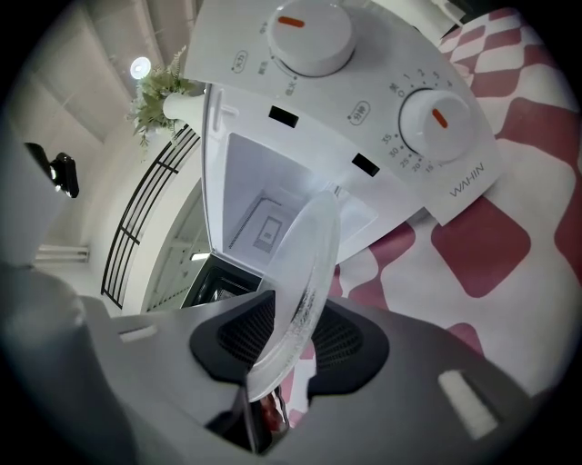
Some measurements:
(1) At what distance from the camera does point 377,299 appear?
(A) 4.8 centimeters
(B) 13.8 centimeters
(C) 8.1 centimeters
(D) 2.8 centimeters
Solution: B
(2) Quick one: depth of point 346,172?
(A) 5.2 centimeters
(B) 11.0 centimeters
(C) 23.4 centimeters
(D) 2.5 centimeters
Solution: B
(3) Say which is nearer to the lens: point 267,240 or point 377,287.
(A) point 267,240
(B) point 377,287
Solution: B
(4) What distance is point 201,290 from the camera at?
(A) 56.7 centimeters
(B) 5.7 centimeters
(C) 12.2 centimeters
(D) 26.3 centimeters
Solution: D
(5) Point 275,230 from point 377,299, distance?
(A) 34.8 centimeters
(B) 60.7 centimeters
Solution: A
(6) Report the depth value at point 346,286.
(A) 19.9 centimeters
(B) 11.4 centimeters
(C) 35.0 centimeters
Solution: A
